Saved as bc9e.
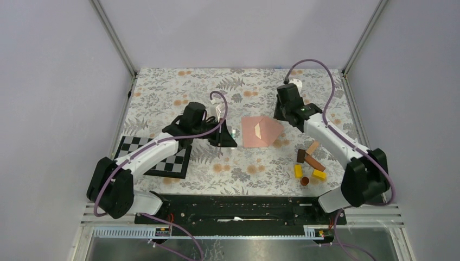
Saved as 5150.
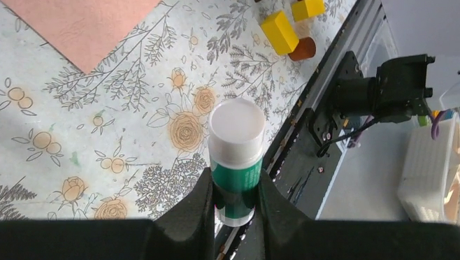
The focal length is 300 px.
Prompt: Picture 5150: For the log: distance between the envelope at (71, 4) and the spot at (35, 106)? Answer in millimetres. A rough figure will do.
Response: 86 millimeters

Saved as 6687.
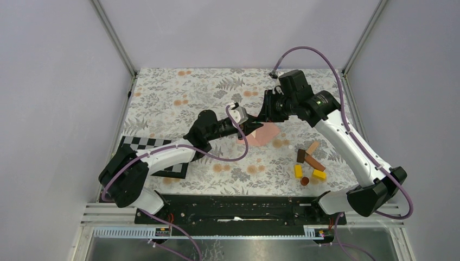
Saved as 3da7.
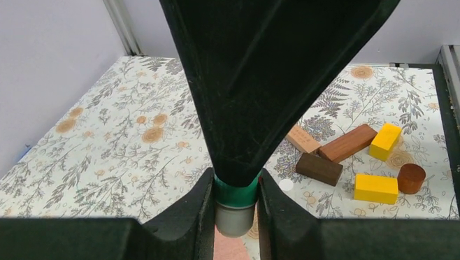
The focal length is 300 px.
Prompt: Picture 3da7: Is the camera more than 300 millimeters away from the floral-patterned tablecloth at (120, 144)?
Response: yes

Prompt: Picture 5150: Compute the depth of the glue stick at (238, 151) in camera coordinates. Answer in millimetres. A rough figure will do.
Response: 92 millimeters

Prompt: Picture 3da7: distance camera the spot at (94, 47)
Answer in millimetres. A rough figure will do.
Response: 720 millimeters

